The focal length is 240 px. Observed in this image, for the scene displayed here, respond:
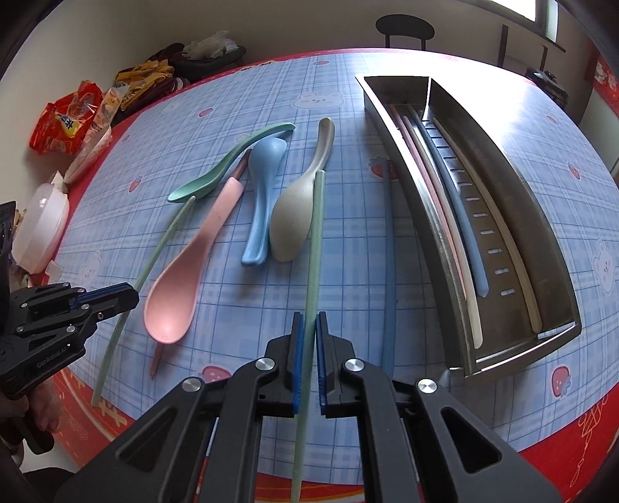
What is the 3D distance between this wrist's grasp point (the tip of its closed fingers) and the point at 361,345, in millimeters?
33

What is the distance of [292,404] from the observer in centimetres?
6.5

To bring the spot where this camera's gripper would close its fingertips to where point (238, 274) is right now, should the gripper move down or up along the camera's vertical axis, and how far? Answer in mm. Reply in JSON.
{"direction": "up", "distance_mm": 24}

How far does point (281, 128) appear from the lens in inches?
8.51

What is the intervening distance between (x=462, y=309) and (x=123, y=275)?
10.96 inches

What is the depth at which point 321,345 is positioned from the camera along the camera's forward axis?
9.6 centimetres

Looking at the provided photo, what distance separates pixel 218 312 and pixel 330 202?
0.379ft

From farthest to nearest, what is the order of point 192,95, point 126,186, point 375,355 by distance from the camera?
1. point 192,95
2. point 126,186
3. point 375,355

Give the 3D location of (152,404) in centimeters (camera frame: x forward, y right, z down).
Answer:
(13.0, -12.3, 11.5)

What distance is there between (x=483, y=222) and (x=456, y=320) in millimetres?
103

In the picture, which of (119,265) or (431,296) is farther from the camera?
(119,265)

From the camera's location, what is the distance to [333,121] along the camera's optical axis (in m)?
0.226

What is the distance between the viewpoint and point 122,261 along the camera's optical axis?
0.199m

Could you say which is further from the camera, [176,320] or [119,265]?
[119,265]

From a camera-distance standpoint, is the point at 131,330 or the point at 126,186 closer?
the point at 131,330

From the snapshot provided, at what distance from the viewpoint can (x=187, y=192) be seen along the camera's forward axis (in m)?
0.199

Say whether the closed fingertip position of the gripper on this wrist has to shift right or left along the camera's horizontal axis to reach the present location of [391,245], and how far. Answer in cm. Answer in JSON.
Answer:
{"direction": "right", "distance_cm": 5.5}

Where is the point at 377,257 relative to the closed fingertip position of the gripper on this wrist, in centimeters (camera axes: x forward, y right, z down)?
(2.2, 4.4, -3.7)

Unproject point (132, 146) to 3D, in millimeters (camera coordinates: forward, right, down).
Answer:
(336, -346, -220)

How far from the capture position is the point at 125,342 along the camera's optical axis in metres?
0.158

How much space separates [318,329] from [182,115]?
432 mm

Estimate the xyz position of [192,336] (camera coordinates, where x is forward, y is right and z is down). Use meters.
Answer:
(0.151, -0.084, 0.057)

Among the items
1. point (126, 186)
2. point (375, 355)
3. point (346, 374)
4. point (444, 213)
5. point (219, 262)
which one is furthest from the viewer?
point (126, 186)

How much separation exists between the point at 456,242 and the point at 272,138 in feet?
0.602

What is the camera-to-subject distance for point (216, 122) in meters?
0.280

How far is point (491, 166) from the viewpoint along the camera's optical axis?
14.1cm
